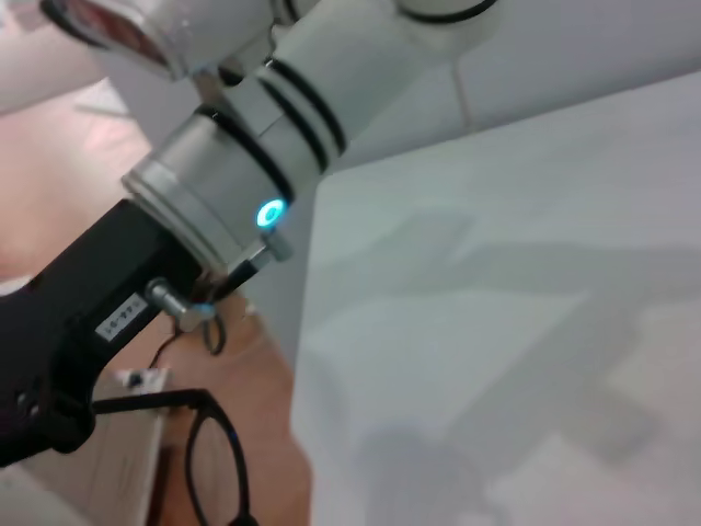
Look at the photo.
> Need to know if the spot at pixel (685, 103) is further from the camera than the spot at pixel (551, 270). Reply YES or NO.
YES.
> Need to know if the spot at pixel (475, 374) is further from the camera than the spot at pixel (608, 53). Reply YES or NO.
NO.
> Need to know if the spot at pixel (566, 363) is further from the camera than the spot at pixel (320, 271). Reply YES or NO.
NO.
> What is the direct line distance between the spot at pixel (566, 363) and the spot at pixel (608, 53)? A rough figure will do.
About 434 mm.
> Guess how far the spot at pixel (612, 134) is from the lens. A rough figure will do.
About 716 mm.
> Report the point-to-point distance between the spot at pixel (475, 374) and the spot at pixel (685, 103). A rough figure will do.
About 415 mm.
